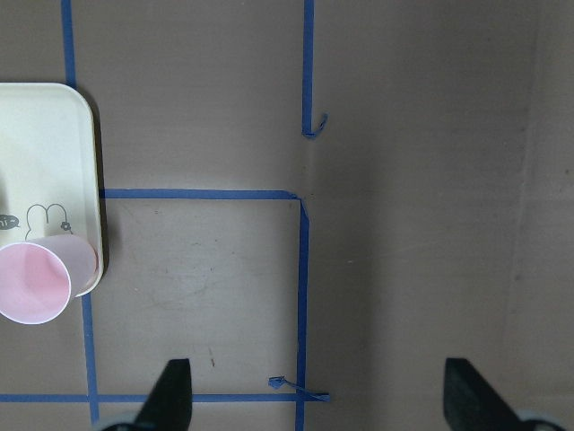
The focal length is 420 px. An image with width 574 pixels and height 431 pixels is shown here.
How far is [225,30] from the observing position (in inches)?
16.40

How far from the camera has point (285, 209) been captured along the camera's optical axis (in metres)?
0.451

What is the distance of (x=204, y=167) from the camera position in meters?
0.440

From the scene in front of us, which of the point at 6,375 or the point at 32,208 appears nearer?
the point at 32,208

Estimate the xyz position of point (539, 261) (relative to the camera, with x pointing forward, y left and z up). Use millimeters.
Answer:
(472, -284, -50)

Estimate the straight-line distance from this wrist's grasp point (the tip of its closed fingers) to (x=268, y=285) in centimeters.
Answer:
30.8

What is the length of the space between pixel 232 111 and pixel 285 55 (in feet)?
0.257

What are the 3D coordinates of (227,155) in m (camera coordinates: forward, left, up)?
(0.439, 0.065, 0.065)

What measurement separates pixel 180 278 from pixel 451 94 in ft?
1.152

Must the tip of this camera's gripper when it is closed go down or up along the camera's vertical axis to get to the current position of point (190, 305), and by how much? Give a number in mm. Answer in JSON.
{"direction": "down", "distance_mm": 42}

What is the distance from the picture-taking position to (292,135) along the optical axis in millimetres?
437

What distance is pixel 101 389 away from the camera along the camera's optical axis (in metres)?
0.481

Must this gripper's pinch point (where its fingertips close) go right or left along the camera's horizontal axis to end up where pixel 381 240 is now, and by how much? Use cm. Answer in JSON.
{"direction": "right", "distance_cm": 9.0}

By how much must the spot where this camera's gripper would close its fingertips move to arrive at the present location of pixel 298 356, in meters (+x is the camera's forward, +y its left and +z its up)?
(0.321, 0.002, -0.104)

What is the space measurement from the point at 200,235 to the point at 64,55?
0.226 m

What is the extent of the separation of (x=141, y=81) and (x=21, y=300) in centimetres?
24.4

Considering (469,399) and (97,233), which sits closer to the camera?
(469,399)

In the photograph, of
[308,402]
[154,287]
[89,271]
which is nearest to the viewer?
[89,271]

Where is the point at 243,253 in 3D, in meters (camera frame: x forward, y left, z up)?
(0.458, 0.050, -0.040)

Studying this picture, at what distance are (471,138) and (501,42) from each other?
10.0 cm

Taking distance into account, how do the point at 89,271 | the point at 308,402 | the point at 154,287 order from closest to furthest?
the point at 89,271 → the point at 154,287 → the point at 308,402

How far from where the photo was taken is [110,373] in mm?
478

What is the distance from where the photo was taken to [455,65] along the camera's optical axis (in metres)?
0.430

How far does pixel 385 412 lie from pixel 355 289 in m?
0.160

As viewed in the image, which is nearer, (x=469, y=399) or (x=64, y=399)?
(x=469, y=399)

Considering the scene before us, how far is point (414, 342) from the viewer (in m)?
0.483

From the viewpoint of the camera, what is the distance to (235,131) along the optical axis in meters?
0.434
